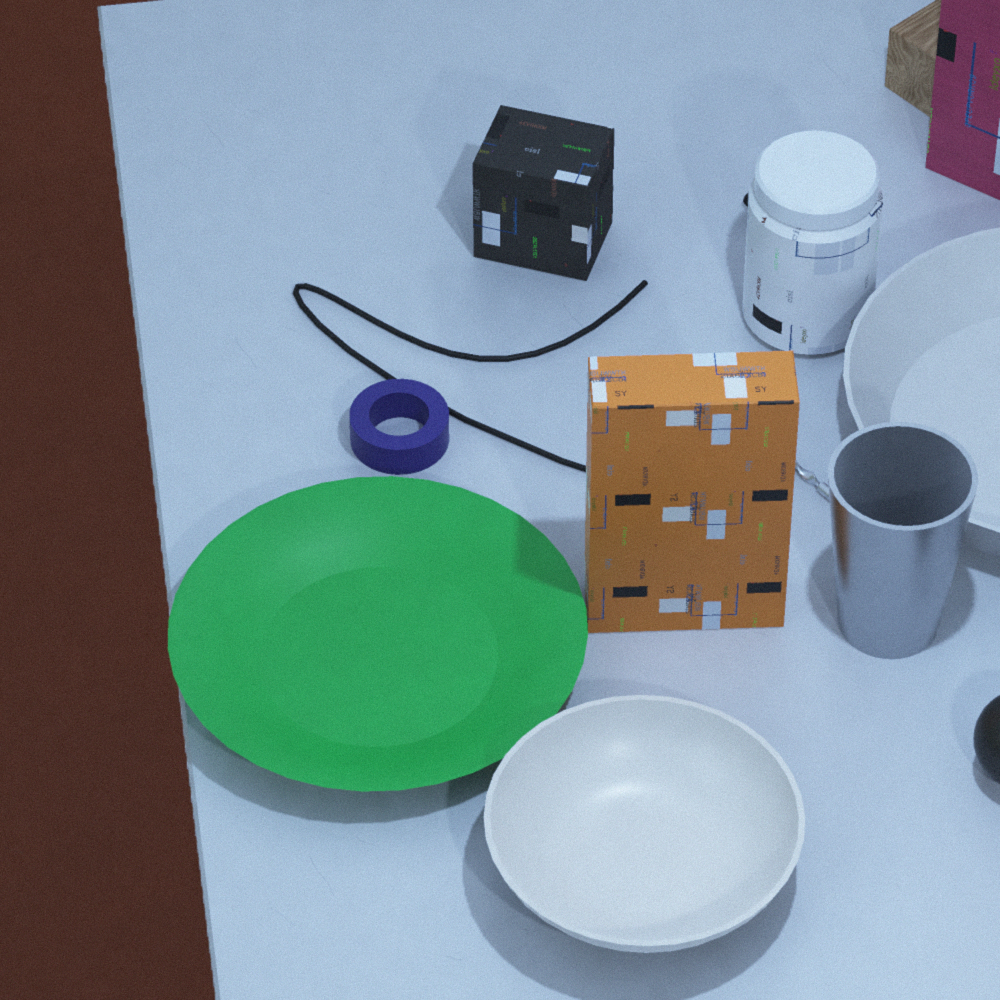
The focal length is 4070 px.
Check whether the distance from the camera to the box @ column 689, row 490 is below 2.7 feet.
[a] No
[b] Yes
a

What distance is the plate @ column 377, row 633 from the camera at?
[a] 4.3 feet
[b] 2.7 feet
[c] 6.8 feet
[d] 1.7 feet
c

From the camera's viewpoint, is the surface at column 633, row 922 closer in than the surface at column 226, row 96?
[a] Yes
[b] No
a

Need depth of the surface at column 418, row 519 from the camera.
[a] 3.6 feet
[b] 6.9 feet
b

Depth of the jar @ column 811, row 241 from the viewer?
[a] 7.0 feet
[b] 4.0 feet
[c] 12.4 feet
a

What's the distance between the box @ column 689, row 490 and the plate @ column 377, row 633?
[a] 0.6 feet
[b] 0.3 feet
a

How far into the scene is the surface at column 672, row 675, counting from the camera?
[a] 6.7 feet
[b] 29.3 feet
[c] 14.0 feet
[d] 3.2 feet
a

Quick one: the surface at column 72, row 905 or the surface at column 573, row 892, which is farther out from the camera?
[a] the surface at column 573, row 892
[b] the surface at column 72, row 905
b

